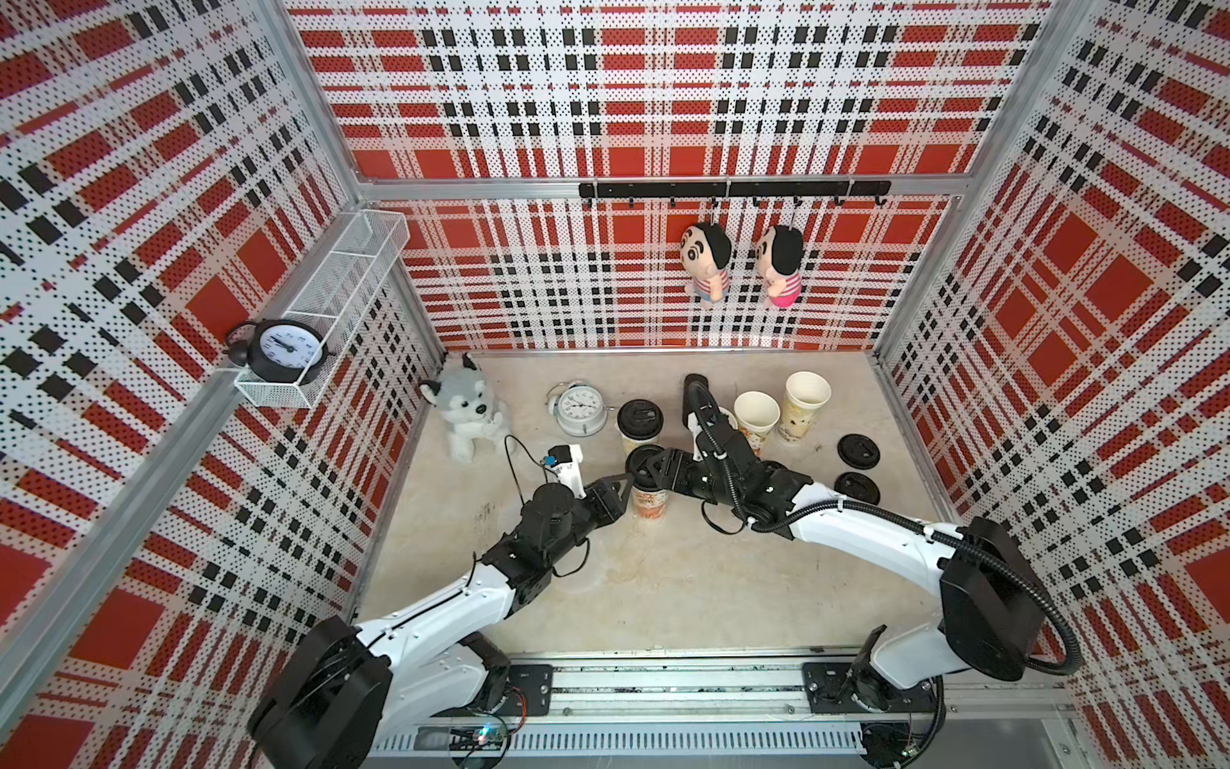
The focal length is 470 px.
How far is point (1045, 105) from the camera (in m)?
0.780
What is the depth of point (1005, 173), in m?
0.868
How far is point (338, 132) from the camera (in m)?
0.839
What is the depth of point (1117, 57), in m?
0.662
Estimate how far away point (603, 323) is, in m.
1.239
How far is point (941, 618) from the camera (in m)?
0.458
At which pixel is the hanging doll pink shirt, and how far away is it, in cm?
(779, 257), 95.9 cm
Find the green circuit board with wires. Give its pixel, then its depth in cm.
(485, 741), 70.3 cm
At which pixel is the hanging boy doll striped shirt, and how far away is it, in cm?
(707, 249), 92.6 cm
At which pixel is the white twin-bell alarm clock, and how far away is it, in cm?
(578, 409), 106.7 cm
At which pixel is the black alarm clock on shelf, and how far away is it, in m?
(293, 352), 0.652 m
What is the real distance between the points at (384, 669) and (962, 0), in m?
1.153
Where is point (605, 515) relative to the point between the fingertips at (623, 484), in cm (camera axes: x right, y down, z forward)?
-2.2, 3.0, -10.3
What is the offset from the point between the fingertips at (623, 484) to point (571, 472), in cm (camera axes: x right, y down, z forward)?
-7.7, -3.5, -8.9
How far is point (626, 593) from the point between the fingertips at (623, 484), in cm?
20.6
